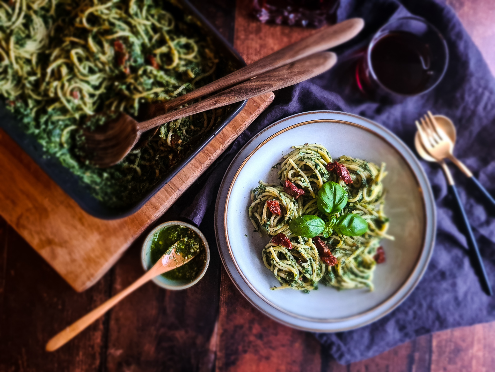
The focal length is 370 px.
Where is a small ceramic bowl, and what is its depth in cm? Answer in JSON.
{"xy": [162, 279], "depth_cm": 39.9}
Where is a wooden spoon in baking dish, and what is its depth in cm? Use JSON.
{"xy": [131, 131], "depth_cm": 46.4}
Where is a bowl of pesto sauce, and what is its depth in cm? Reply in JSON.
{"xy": [167, 240], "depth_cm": 40.6}
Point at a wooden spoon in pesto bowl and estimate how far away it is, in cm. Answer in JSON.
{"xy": [157, 269], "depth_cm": 38.5}
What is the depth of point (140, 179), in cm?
48.7
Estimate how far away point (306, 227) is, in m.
0.440
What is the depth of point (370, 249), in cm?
53.2
